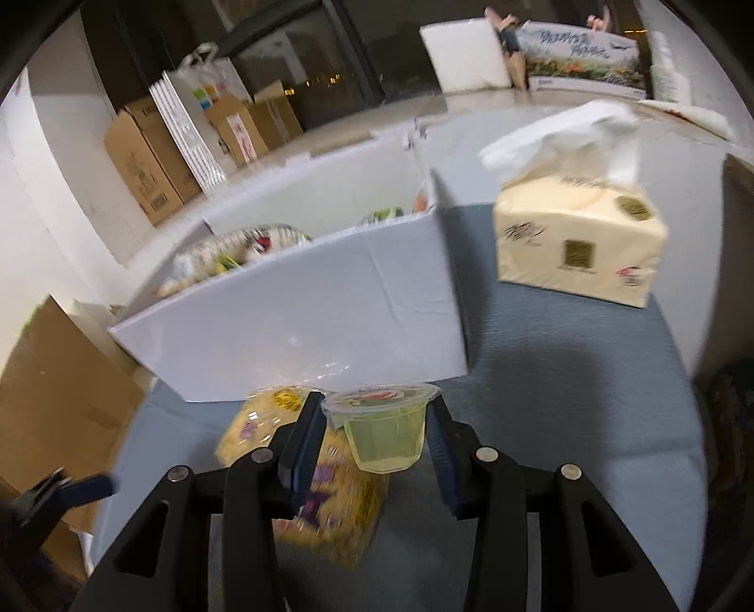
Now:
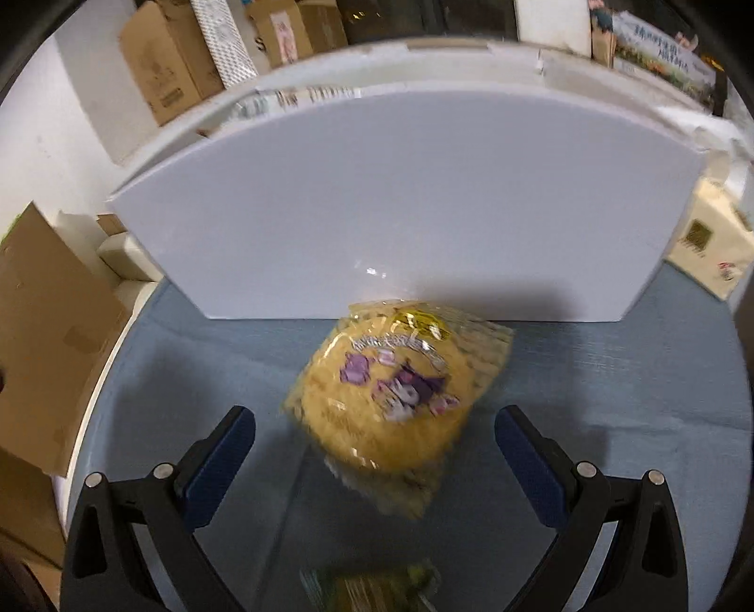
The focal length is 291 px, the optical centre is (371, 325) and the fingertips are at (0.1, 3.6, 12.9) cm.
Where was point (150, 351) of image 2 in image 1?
[152, 426]
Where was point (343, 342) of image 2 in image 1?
[245, 416]
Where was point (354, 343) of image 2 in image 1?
[249, 415]
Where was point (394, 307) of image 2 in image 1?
[271, 392]
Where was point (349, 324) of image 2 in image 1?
[250, 404]
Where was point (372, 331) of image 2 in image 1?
[259, 408]
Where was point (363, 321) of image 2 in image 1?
[257, 402]
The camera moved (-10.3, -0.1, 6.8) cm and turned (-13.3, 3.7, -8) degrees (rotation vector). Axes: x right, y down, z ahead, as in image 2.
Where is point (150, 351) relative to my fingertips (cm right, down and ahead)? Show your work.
In image 1: (152, 426)
Lens distortion: too large to triangulate
Estimated depth ≈ 19.3 cm
Right of the camera ≈ -18.7 cm
Down from the camera ≈ 2.2 cm
From the fingertips = (right, down, depth) - fingertips = (-18.7, 2.2, 19.3) - (0.1, 3.6, 12.9) = (-18.8, -1.4, 6.4) cm
Between the fingers? no
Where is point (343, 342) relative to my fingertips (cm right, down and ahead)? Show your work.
In image 1: (245, 416)
Lens distortion: too large to triangulate
Estimated depth ≈ 13.6 cm
Right of the camera = (x - centre x) * depth / focal length = (343 - 371) * 13.6 / 291 = -1.3 cm
Down from the camera = (y - centre y) * depth / focal length = (342 - 325) * 13.6 / 291 = 0.8 cm
From the fingertips = (right, down, depth) - fingertips = (-1.3, 0.8, 13.6) - (0.1, 3.6, 12.9) = (-1.4, -2.8, 0.7) cm
Between the fingers? no
